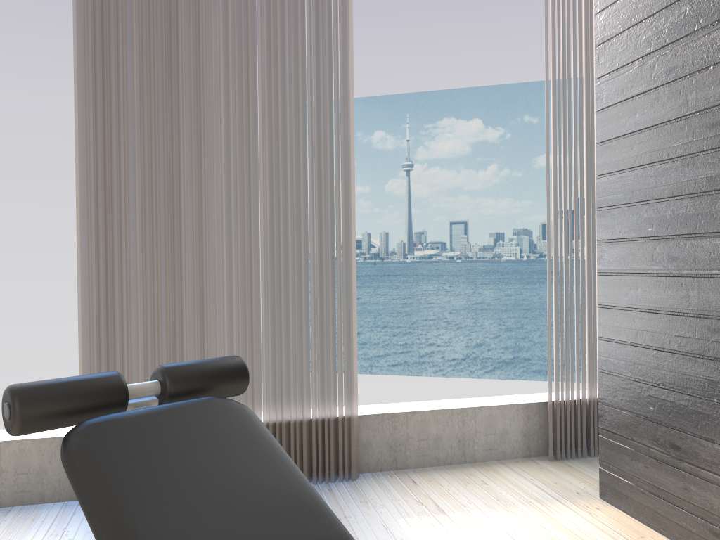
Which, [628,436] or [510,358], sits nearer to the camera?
[628,436]

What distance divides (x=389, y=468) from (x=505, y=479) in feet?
1.67

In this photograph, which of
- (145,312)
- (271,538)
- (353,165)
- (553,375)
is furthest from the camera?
(553,375)

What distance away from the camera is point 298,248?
104 inches

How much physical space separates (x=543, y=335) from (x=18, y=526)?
1189 inches

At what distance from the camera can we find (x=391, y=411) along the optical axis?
2834 millimetres

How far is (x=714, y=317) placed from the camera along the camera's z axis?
74.5 inches

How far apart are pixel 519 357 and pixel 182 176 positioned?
3001 cm

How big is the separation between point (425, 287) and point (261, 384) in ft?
97.7

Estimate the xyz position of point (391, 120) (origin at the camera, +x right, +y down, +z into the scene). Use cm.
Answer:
(163, -780, 3257)

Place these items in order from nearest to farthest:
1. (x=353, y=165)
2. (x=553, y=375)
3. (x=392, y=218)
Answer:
(x=353, y=165) → (x=553, y=375) → (x=392, y=218)

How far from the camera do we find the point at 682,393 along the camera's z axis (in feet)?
6.63

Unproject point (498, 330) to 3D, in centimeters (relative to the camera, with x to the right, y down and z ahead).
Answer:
(690, 304, 3116)

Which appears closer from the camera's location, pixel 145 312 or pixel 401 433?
pixel 145 312

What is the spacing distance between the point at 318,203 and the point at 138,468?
1820mm

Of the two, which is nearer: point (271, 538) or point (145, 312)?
point (271, 538)

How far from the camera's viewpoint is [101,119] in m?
2.44

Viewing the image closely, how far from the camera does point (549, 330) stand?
2.91 m

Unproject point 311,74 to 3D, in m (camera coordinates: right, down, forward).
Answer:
(-0.21, -0.83, 2.65)

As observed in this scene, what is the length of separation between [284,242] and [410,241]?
29908 millimetres

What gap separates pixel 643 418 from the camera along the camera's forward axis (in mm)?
2206

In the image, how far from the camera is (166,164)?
250 centimetres

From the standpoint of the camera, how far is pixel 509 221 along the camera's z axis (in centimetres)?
3096
